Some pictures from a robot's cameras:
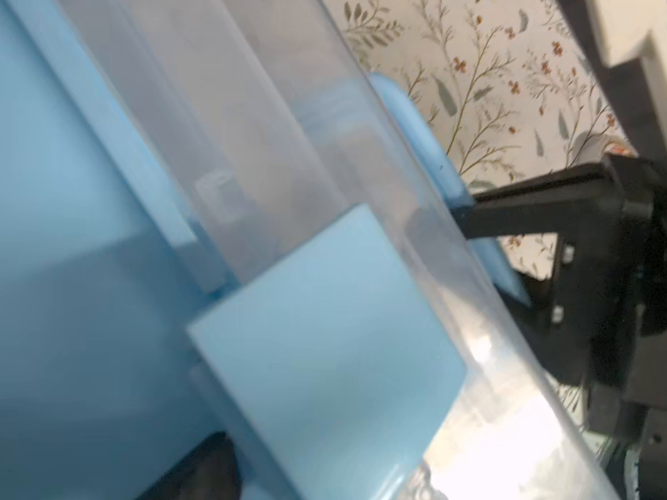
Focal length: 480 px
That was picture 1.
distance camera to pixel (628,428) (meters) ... 0.133
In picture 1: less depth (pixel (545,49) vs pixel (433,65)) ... pixel (433,65)
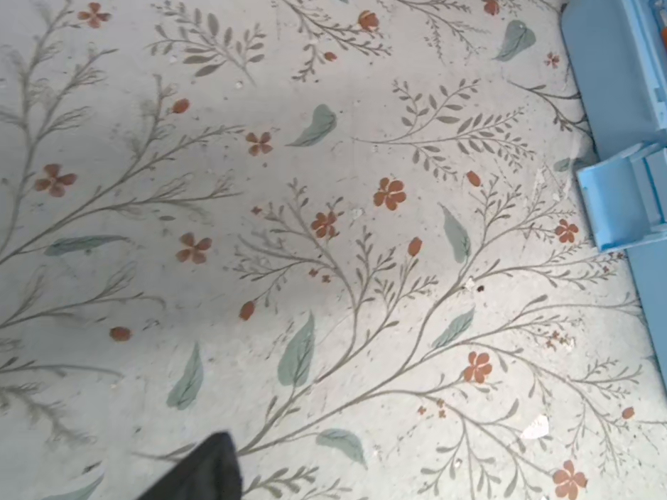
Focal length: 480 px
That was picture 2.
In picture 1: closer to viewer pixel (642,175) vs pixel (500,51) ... pixel (642,175)
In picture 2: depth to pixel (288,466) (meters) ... 0.240
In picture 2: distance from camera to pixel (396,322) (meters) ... 0.247
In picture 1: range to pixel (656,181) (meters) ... 0.143
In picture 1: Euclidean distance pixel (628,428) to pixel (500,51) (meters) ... 0.346
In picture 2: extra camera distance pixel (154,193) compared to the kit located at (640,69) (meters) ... 0.057
